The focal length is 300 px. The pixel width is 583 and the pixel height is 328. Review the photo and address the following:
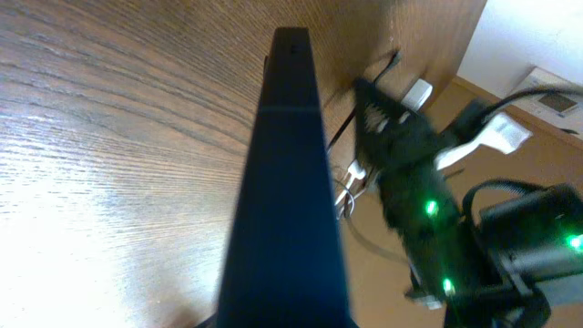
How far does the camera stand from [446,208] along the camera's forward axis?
9.41 inches

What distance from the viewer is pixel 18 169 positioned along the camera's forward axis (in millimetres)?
110

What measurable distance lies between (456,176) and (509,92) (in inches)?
10.01

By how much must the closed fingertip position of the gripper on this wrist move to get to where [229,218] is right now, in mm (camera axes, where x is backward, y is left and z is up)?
(-187, 59, -17)

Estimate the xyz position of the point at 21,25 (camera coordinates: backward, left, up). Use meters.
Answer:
(-0.086, 0.079, 0.041)

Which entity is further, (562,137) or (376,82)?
(562,137)

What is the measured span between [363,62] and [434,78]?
1.395 feet

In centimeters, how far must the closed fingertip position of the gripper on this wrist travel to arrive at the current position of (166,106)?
9.9

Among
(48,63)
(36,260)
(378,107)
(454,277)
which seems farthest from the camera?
(378,107)

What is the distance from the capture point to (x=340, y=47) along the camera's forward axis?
0.236m

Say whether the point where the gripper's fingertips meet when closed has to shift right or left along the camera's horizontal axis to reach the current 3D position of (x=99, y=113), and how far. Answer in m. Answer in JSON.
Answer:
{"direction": "left", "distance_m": 0.078}

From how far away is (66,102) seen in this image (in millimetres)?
108

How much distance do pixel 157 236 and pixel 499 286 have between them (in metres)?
0.256

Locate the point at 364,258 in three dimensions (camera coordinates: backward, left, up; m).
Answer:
(-0.870, -0.214, -0.276)

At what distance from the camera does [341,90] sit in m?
0.291

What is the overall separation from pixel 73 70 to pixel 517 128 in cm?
31.5

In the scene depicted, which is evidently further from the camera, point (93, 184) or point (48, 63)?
point (93, 184)

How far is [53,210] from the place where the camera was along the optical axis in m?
0.132

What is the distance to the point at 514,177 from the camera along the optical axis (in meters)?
0.790

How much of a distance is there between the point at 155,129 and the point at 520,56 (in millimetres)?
737

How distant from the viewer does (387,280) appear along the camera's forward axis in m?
0.843

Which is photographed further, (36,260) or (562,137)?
(562,137)

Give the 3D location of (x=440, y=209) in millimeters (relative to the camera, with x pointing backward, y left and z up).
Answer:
(-239, -121, -36)

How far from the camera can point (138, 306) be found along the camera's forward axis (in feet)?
0.834

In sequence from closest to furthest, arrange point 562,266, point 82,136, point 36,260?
1. point 82,136
2. point 36,260
3. point 562,266

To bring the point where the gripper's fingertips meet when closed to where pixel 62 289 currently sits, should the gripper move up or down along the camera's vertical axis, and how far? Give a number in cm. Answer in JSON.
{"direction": "down", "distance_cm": 3.8}

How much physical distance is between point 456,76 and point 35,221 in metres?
0.994
